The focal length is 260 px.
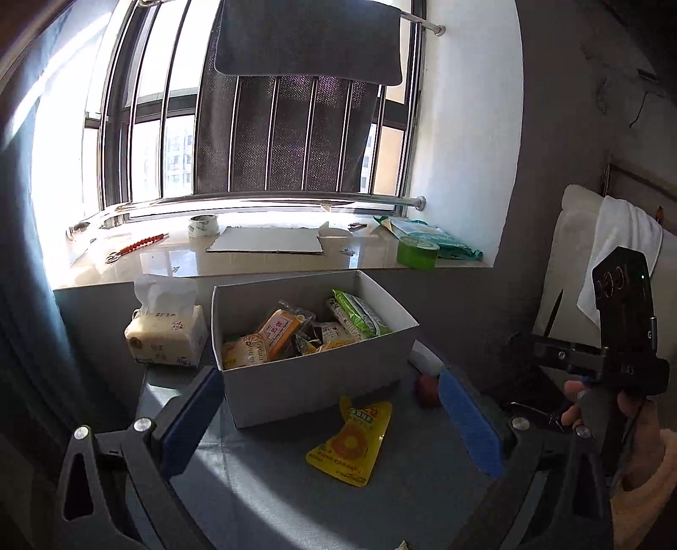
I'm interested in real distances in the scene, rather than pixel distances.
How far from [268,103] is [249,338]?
74.7 centimetres

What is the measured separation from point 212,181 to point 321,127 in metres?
0.412

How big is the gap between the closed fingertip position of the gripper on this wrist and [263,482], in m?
0.243

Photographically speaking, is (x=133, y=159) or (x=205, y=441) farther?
(x=133, y=159)

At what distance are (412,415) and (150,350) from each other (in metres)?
0.445

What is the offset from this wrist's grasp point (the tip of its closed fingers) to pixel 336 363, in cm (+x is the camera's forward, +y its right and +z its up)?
(19.5, 0.4, -5.5)

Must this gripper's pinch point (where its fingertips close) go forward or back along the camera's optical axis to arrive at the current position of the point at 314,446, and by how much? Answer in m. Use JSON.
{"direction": "forward", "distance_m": 0.174}

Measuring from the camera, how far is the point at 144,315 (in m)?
0.369

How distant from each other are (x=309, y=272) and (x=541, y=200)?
774mm

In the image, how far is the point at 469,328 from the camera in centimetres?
77.3

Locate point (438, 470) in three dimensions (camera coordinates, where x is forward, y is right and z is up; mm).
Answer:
(274, 142, -241)

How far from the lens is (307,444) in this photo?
1.002 feet

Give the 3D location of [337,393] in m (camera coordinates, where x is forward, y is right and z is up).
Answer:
(0.360, 0.006, -0.145)

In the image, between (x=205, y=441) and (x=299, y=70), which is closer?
(x=205, y=441)

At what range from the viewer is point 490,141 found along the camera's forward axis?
60.1cm

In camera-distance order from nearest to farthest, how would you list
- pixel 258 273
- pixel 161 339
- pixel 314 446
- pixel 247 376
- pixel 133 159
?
pixel 247 376, pixel 314 446, pixel 161 339, pixel 258 273, pixel 133 159

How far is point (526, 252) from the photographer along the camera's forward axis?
69.3 cm

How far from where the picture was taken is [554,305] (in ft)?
1.895

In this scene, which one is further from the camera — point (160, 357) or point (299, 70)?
point (299, 70)

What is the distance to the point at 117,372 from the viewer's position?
1.491ft

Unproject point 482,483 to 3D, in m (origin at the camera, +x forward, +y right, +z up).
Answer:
(0.245, 0.206, -0.265)

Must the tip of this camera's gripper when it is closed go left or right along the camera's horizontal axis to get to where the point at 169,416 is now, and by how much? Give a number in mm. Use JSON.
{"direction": "left", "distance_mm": 55}

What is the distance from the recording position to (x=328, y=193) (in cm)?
88.1

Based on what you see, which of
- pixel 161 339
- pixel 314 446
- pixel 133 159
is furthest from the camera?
pixel 133 159

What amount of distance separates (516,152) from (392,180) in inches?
21.96

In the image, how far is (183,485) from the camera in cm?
21.2

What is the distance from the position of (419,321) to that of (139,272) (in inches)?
27.25
